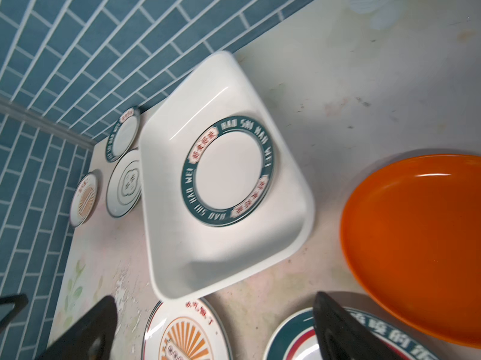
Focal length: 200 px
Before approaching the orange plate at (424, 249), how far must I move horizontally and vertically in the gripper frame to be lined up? Shift 20.3 centimetres to the right and 4.7 centimetres down.
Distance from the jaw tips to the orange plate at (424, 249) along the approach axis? I'd say 8.4 centimetres.
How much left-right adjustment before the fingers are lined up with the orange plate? Estimate: 20.3 centimetres to the right.
